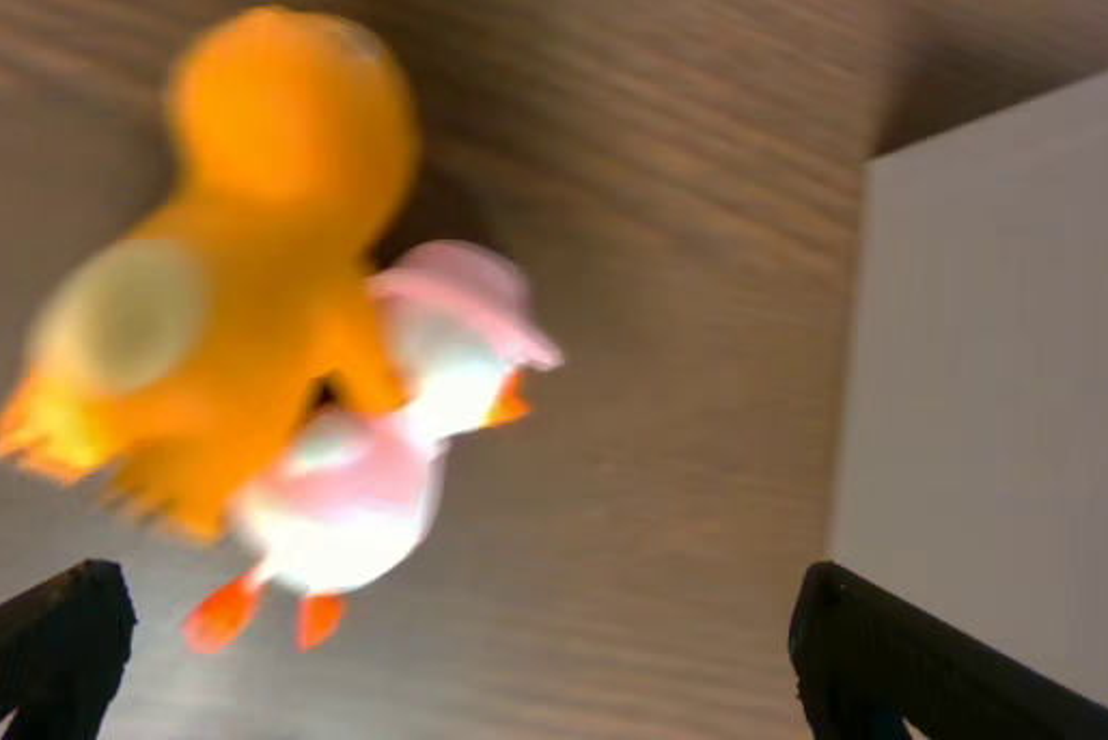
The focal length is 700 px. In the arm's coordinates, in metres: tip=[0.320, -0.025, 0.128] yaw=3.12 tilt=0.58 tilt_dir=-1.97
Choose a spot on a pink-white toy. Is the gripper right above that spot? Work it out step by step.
Pink-white toy: pixel (337, 510)
Where the gripper would land: (363, 506)
Error right in the picture ~ -0.006 m
Error up in the picture ~ -0.001 m
Picture right, in the arm's axes = (cos(yaw), sin(yaw)) = (cos(3.12), sin(3.12)) = (-1.000, 0.022)
Picture up, in the arm's axes = (-sin(yaw), cos(yaw)) = (-0.022, -1.000)
Move = error right * picture right + error up * picture up = -0.006 * (-1.000, 0.022) + (-0.001) * (-0.022, -1.000) = (0.006, 0.001) m
Goal = tip + move = (0.320, -0.025) + (0.006, 0.001) = (0.326, -0.024) m
Length of the move = sqrt(0.006**2 + 0.001**2) = 0.006 m
Lined up (within 0.02 m)? 0.006 < 0.02, so yes
